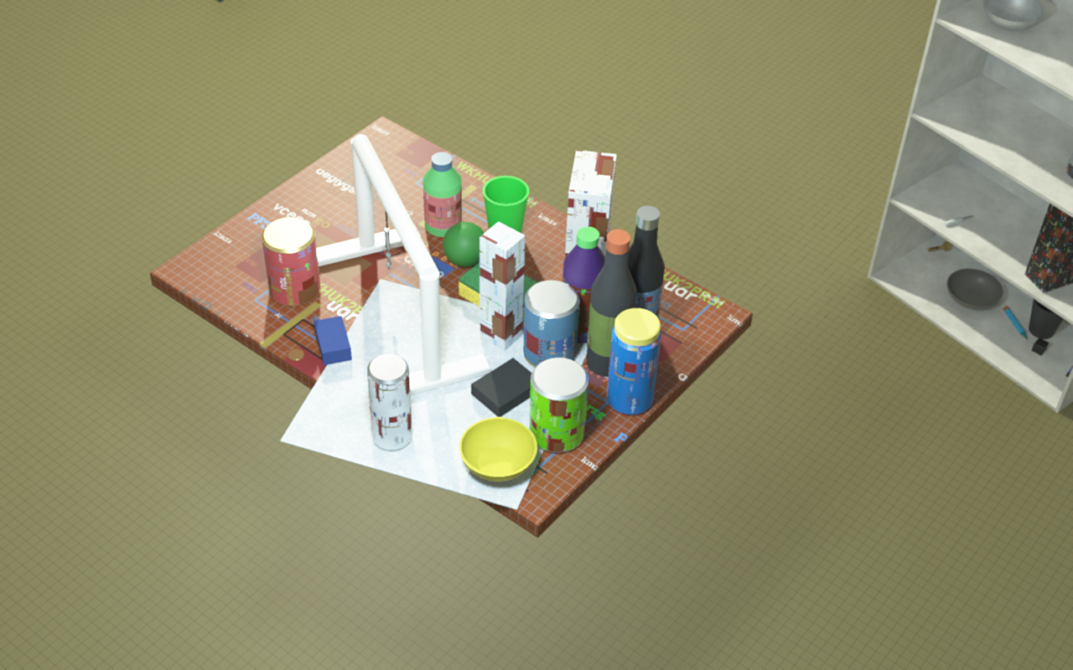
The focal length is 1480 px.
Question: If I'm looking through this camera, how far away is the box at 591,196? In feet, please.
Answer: roughly 6.7 feet

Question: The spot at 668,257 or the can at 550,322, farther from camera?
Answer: the spot at 668,257

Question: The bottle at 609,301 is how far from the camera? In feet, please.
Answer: roughly 6.4 feet

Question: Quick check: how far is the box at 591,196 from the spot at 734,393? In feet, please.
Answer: roughly 4.1 feet

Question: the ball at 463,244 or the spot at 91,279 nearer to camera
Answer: the ball at 463,244

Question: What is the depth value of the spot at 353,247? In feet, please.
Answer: roughly 7.2 feet

